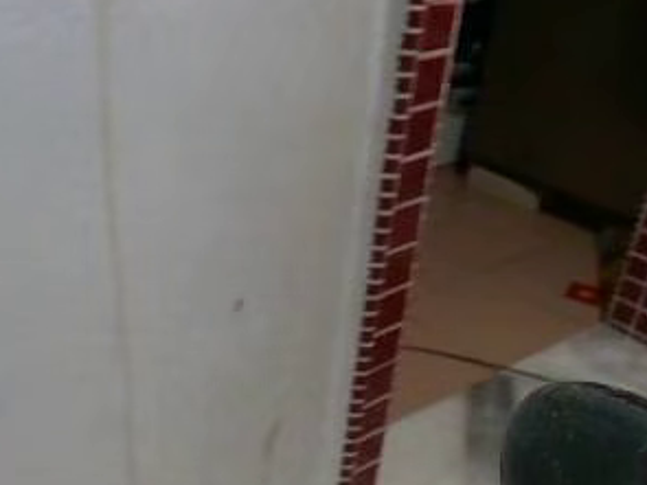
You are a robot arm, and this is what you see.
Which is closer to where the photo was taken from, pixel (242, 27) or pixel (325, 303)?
pixel (242, 27)

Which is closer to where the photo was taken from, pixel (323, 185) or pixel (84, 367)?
pixel (84, 367)

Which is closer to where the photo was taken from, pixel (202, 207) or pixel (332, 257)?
pixel (202, 207)

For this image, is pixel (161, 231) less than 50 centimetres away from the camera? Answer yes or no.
no

